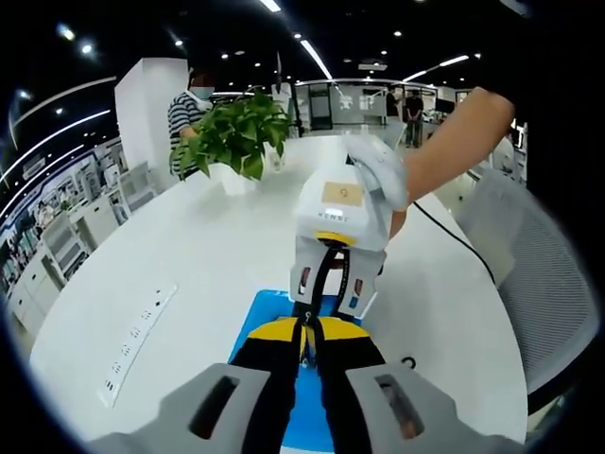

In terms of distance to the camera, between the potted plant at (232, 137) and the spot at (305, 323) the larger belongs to the potted plant at (232, 137).
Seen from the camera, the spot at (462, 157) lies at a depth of 17.1 cm.
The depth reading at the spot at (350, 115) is 528.0 cm.
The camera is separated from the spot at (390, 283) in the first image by 27.9 cm.
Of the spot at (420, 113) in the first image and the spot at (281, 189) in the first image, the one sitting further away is the spot at (420, 113) in the first image.
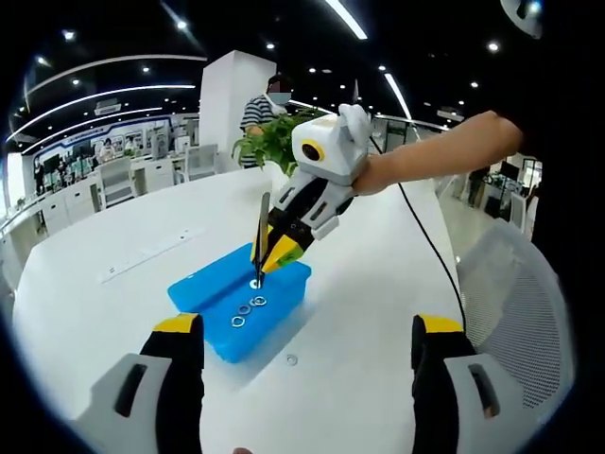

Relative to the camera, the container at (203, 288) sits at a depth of 25.2 cm.
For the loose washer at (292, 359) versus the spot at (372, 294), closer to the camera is the loose washer at (292, 359).
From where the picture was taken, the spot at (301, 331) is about 23.5 cm away.
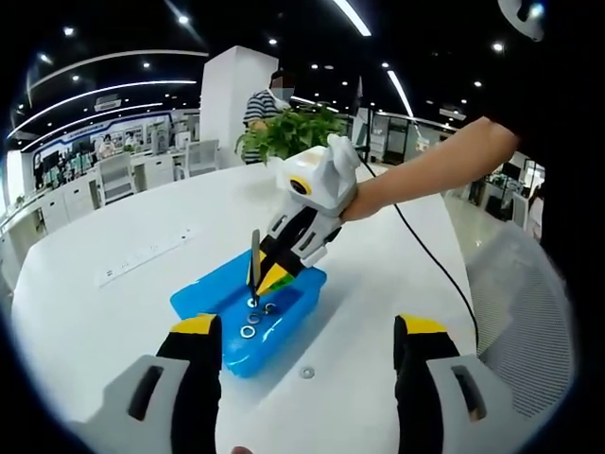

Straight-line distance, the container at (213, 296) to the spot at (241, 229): 23.3 cm.
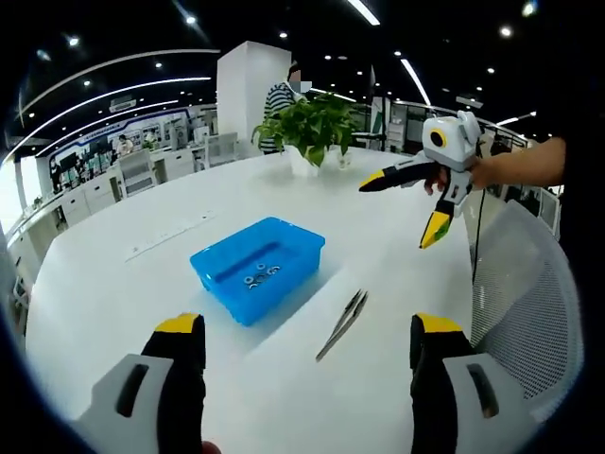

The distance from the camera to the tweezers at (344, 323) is 22.3 cm.
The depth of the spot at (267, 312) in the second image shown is 20.8 cm.
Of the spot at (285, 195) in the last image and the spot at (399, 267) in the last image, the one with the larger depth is the spot at (285, 195) in the last image.
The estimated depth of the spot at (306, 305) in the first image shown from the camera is 17.8 cm.
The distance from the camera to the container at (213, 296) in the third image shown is 23.8 cm.
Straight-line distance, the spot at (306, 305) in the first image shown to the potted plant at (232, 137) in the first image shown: 48.2 cm.
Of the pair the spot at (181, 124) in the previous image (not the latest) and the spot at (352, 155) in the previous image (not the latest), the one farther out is the spot at (181, 124) in the previous image (not the latest).
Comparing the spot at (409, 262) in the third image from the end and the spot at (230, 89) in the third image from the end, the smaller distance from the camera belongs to the spot at (409, 262) in the third image from the end.
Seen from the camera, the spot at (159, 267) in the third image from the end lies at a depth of 30.9 cm.
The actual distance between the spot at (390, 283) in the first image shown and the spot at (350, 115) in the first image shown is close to 620.0 cm.
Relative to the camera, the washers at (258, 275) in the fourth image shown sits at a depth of 29.1 cm.
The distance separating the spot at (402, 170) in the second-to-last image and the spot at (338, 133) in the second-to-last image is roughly 48.5 cm.
